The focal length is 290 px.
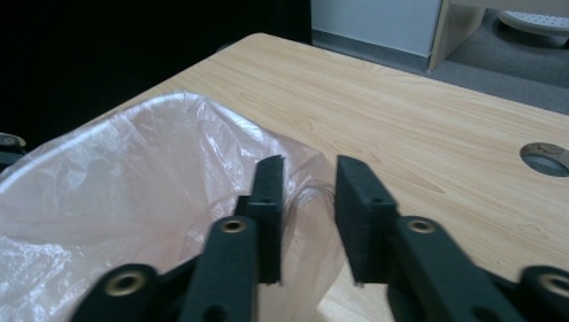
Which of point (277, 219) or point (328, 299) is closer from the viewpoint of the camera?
point (277, 219)

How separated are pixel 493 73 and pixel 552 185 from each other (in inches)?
55.15

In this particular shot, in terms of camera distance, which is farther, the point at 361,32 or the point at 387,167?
the point at 361,32

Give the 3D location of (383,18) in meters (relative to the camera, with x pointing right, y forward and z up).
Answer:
(0.498, 1.457, 0.716)

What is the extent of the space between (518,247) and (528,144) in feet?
0.450

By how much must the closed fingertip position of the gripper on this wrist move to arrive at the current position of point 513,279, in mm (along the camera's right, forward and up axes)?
(170, 114, -87)

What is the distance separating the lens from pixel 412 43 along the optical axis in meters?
1.450

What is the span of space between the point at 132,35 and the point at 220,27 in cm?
40.3

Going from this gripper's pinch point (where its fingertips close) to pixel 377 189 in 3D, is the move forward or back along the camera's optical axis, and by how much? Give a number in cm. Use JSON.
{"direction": "back", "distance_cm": 3.1}

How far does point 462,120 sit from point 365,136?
4.76 inches

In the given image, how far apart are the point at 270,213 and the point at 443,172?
11.42 inches

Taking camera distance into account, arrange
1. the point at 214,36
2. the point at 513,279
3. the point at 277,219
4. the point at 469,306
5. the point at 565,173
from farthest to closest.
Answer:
the point at 214,36 → the point at 565,173 → the point at 513,279 → the point at 277,219 → the point at 469,306

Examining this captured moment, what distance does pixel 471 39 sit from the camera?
161.7 cm

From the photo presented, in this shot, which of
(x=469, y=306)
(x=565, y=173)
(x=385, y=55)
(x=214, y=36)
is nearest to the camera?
(x=469, y=306)

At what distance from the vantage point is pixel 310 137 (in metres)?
0.373

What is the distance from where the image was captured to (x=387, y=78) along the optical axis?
1.452 feet

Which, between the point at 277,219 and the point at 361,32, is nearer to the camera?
the point at 277,219

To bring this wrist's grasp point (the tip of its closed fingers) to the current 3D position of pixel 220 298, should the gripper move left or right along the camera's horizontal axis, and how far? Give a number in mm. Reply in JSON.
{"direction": "left", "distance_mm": 20}

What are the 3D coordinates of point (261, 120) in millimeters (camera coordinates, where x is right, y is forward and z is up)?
(-32, 413, 57)

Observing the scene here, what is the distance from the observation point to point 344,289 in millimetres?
239

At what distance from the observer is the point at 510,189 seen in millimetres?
281

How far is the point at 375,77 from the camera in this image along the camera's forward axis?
1.480ft

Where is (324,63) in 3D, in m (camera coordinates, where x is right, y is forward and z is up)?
(0.069, 0.501, 0.167)

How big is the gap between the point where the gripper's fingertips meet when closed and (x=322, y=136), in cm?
26.5

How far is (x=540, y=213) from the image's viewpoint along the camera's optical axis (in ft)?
0.854

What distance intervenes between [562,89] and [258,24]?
1.382m

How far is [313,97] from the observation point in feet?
1.429
